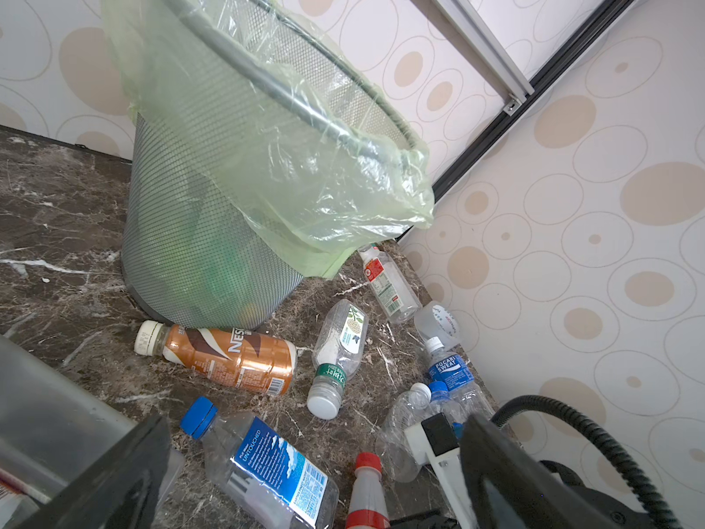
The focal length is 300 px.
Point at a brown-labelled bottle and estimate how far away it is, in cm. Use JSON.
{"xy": [241, 359], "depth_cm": 30.9}
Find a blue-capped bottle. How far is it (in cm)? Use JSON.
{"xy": [270, 480], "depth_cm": 25.5}
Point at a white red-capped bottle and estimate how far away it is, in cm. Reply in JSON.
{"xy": [367, 505], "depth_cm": 30.1}
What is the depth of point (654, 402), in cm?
50.9
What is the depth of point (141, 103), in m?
0.206
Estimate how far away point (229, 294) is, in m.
0.299
